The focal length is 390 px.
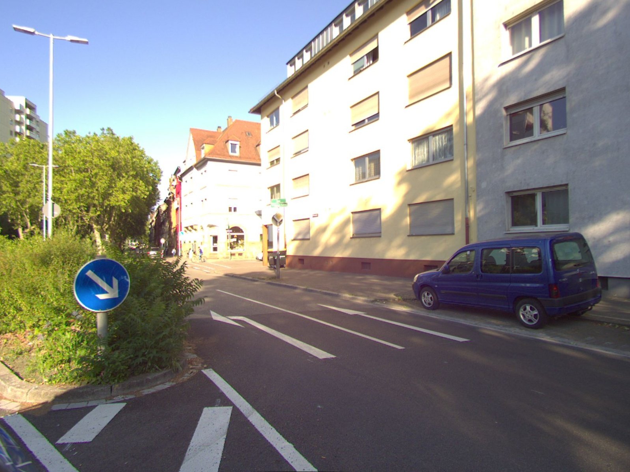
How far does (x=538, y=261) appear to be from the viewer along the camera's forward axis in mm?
8336

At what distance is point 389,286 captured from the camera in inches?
568

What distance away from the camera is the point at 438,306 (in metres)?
9.97

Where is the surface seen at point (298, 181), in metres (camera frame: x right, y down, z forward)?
(-1.12, -3.53, 26.02)

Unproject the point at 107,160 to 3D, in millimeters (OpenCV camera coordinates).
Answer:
(-21770, -7724, 40604)

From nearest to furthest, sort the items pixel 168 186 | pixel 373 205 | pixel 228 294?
pixel 228 294 → pixel 373 205 → pixel 168 186

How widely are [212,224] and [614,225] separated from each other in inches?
1574

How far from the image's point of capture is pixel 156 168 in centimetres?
6859

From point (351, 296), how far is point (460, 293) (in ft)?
12.8

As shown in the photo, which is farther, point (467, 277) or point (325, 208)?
point (325, 208)

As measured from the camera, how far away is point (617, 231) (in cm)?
1042

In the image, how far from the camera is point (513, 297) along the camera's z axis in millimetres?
8084

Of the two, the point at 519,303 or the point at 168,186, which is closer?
the point at 519,303

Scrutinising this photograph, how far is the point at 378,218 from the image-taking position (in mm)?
18915

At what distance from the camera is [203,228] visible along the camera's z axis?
47105mm

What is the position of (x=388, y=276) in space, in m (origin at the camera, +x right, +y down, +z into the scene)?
(3.37, 1.80, 18.17)

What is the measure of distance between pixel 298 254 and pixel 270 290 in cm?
1071

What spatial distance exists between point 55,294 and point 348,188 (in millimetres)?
16826

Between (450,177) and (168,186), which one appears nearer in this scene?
(450,177)

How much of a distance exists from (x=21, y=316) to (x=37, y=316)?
23 centimetres

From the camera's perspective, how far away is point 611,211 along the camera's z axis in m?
10.6

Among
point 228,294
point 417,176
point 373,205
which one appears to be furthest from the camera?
point 373,205

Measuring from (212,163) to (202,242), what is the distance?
9.19 metres
